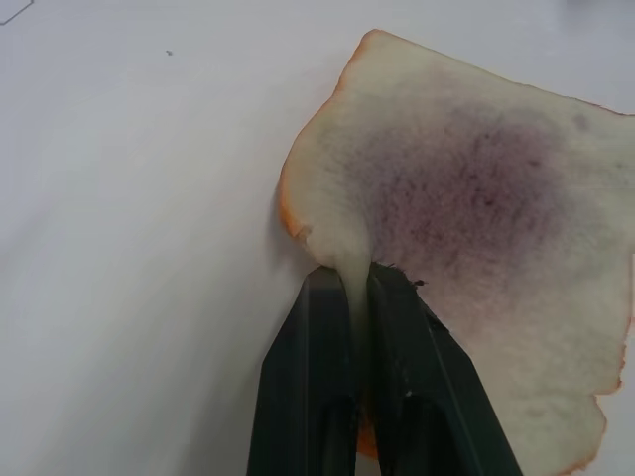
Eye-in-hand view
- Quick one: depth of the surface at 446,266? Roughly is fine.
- Close to 4 in.
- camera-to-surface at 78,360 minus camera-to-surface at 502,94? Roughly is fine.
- That's about -1 in.
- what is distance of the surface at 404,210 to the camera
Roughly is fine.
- It's 4 in away.
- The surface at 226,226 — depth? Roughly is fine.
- It's roughly 5 in from the lens.
